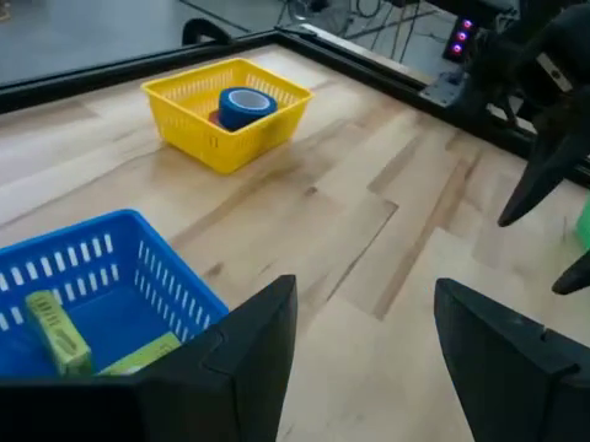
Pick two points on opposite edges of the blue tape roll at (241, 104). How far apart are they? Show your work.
Physical size: about 6.1 cm
Edge pixels: (219, 109), (275, 109)
Size in the image = 275 - 219 = 56 px
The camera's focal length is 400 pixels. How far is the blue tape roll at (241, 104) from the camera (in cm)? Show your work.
Distance = focal length * physical size / size in the image = 400 * 6.1 / 56 = 43.6 cm
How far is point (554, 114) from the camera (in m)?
0.236
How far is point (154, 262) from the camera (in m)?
0.261
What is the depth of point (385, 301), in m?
0.345
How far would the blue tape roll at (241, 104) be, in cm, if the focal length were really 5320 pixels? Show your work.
Distance = focal length * physical size / size in the image = 5320 * 6.1 / 56 = 579.5 cm
